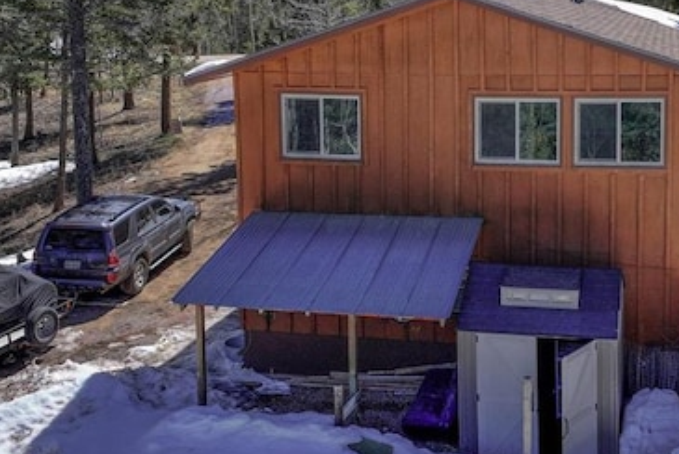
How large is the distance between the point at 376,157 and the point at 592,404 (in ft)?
16.6

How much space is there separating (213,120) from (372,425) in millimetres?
26229

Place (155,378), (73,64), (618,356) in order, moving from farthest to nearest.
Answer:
(73,64) > (155,378) > (618,356)

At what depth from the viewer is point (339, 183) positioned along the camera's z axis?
15.0 m

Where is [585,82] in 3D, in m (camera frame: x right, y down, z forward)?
(3.45, -2.03, 13.57)

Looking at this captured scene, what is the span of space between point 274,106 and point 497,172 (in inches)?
142

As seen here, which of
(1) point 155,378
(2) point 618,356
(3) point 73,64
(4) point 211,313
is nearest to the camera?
(2) point 618,356

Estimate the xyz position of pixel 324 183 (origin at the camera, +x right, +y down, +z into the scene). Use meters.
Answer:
(-0.22, -0.67, 15.10)

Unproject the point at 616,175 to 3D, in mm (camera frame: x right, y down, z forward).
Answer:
(3924, -730, 13577)

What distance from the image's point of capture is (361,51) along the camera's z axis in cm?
1459

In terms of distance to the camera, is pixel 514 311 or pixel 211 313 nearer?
pixel 514 311

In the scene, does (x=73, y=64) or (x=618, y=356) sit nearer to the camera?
(x=618, y=356)

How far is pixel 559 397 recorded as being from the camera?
506 inches

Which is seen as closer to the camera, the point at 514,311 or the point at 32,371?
the point at 514,311

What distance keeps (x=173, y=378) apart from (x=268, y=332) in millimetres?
1575

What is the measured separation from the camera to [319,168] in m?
15.1

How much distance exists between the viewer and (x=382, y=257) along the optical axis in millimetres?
13493

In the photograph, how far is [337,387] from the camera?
40.0 feet

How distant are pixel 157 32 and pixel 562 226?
737 inches

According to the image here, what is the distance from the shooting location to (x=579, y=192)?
1377 centimetres

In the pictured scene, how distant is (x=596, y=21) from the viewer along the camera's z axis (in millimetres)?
16503

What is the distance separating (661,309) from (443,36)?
503 centimetres

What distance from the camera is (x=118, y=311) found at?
18.2 metres
